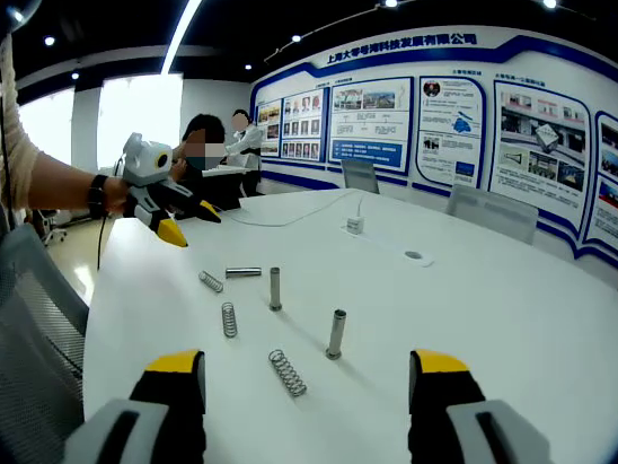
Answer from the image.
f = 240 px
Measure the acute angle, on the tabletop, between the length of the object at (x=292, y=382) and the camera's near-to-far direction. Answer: 33°
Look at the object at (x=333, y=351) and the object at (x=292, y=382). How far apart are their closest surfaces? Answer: 4.1 centimeters
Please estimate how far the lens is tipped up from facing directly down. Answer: 70°
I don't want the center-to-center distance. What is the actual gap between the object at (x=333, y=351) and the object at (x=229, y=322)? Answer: 10.3 centimeters
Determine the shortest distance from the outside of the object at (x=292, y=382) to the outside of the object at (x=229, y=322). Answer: 4.9 centimeters
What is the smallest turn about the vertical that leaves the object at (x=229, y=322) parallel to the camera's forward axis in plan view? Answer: 22°
